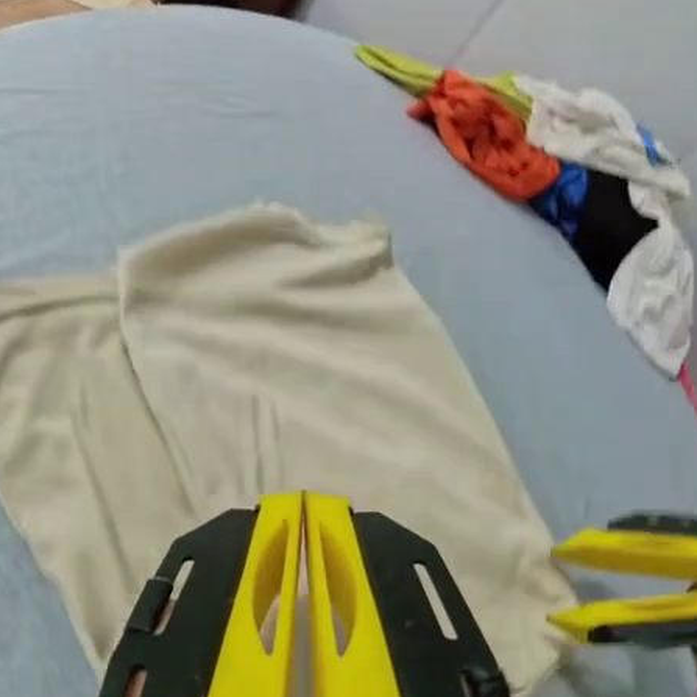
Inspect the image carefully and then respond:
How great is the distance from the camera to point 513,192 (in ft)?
2.222

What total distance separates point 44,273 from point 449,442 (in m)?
0.296

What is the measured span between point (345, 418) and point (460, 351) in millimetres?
154

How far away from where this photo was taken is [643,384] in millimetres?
586

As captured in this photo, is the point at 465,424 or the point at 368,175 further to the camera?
the point at 368,175

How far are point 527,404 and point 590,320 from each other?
28.1 cm

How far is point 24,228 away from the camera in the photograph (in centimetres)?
26.8

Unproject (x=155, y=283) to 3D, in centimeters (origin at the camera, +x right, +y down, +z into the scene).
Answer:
(-11.3, -4.5, 25.5)

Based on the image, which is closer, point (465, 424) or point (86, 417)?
point (86, 417)

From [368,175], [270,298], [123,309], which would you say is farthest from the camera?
[368,175]

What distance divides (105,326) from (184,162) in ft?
0.714

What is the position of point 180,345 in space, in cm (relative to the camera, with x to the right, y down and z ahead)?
(-9.5, -0.5, 24.5)

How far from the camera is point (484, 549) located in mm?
264

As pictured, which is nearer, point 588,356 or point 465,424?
point 465,424

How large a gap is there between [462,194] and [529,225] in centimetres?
13.9

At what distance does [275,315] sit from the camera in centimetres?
29.3

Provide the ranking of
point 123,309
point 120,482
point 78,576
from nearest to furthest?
point 78,576
point 120,482
point 123,309

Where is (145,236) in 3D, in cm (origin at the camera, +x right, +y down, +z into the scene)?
(-14.2, -9.0, 30.6)

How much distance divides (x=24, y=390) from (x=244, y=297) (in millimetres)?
146

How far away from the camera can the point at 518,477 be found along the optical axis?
0.320 m

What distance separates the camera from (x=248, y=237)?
310 mm

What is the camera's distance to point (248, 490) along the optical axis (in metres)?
0.213

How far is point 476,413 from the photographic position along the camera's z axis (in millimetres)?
328
